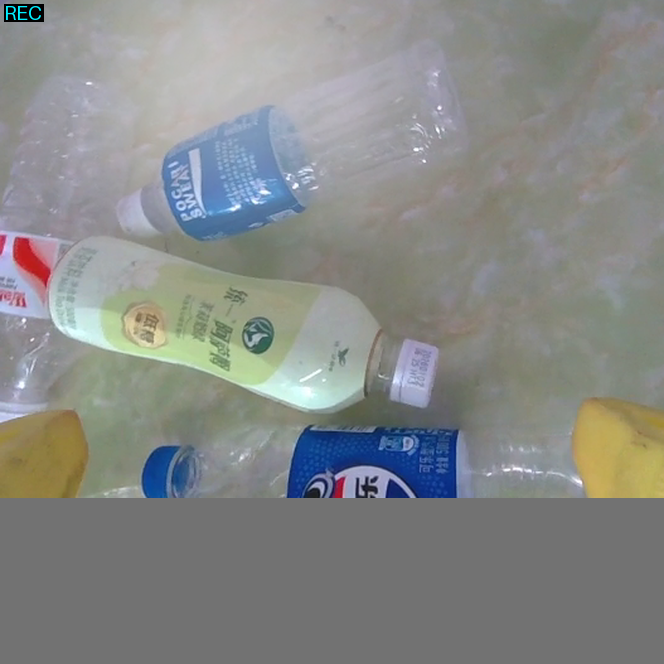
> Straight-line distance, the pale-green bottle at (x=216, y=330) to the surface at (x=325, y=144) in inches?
5.1 inches.
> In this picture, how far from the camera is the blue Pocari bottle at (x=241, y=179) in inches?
10.1 inches.
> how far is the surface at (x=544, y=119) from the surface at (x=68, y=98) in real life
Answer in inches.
11.6 inches.
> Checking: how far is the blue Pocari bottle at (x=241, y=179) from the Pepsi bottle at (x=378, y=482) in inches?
6.3 inches.
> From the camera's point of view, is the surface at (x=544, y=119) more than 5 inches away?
Yes.
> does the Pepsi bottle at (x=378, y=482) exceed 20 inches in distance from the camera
No.
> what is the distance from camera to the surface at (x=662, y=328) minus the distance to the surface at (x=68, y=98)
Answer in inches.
-2.8 inches.
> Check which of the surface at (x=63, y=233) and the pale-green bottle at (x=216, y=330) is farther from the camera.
The surface at (x=63, y=233).
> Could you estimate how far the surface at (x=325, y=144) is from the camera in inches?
11.7 inches.
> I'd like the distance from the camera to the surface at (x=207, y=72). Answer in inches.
13.6 inches.
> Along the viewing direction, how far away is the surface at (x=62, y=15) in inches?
15.7 inches.
